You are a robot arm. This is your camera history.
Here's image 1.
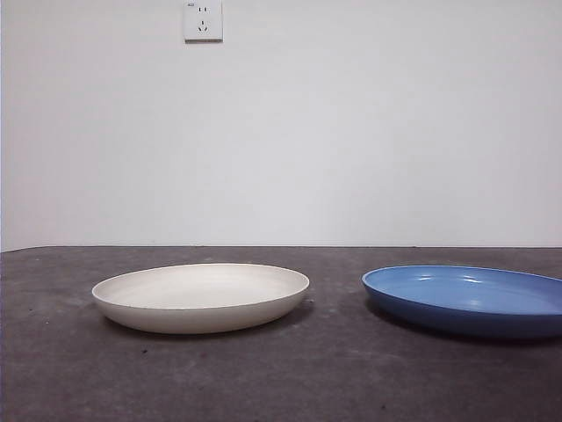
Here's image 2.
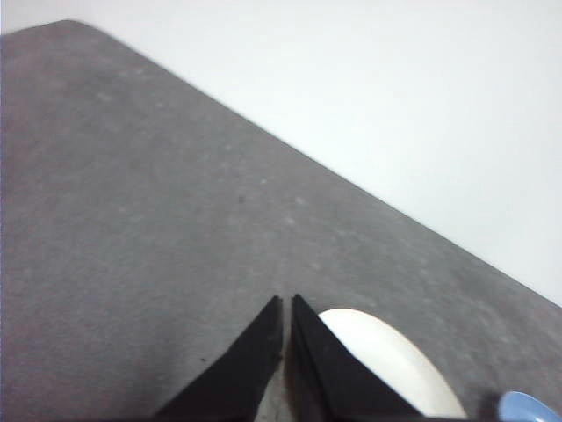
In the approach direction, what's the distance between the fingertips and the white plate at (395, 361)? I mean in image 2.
245 millimeters.

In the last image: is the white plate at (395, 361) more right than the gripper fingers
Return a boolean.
True

